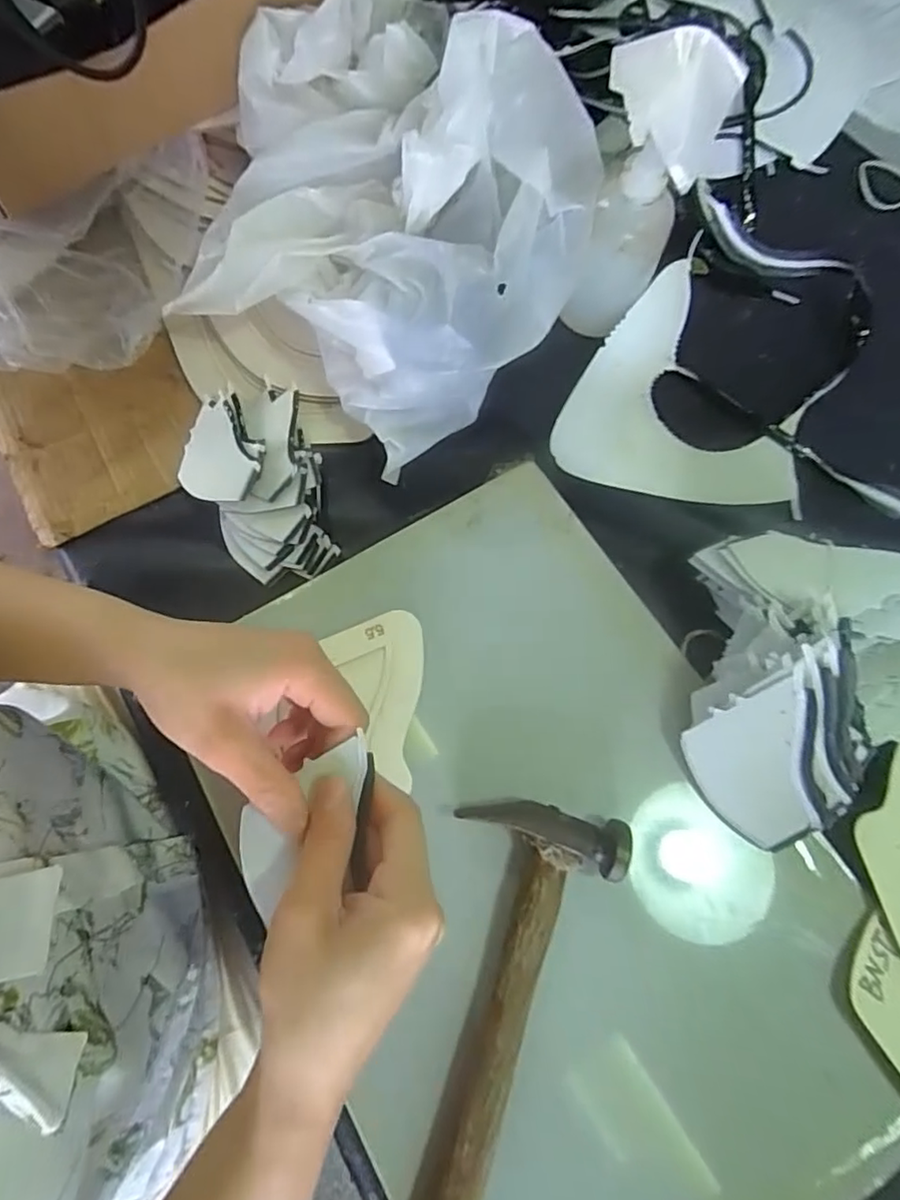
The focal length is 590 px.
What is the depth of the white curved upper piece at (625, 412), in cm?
43.4
